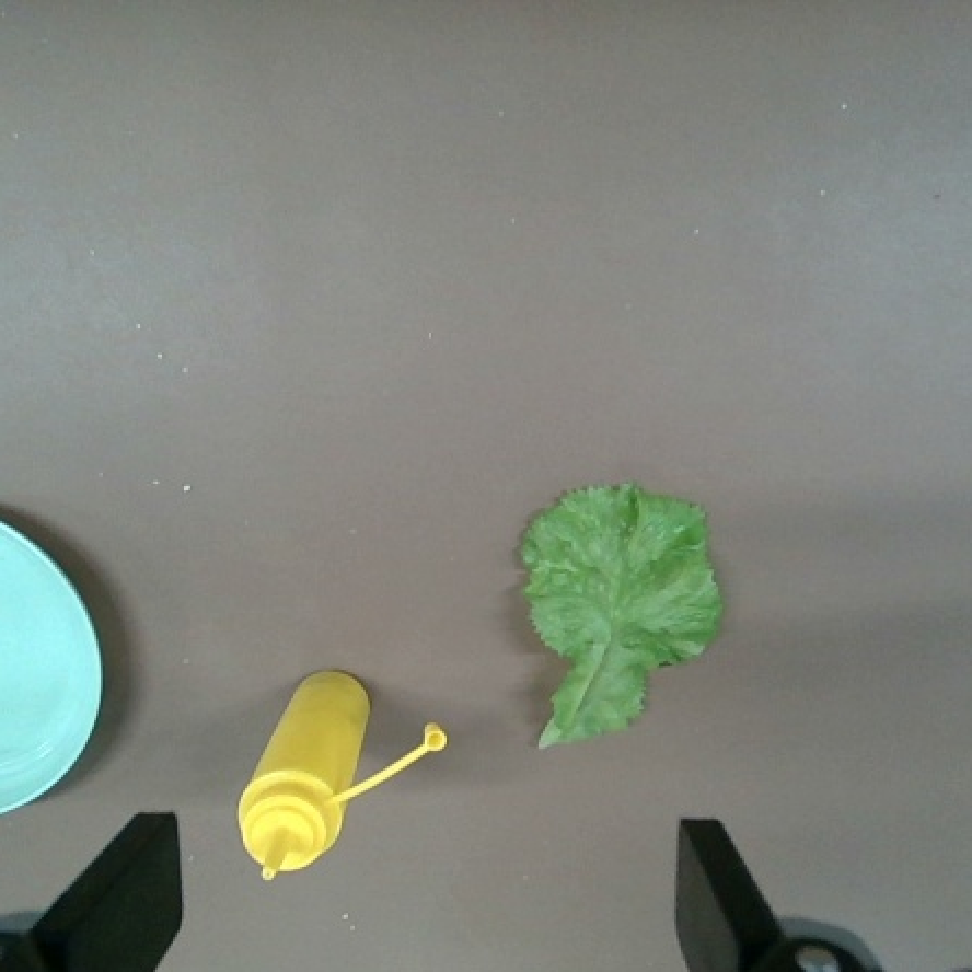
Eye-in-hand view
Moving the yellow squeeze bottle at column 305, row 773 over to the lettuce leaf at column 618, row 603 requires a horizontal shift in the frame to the right.
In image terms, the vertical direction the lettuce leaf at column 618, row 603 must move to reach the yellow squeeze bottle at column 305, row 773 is down.
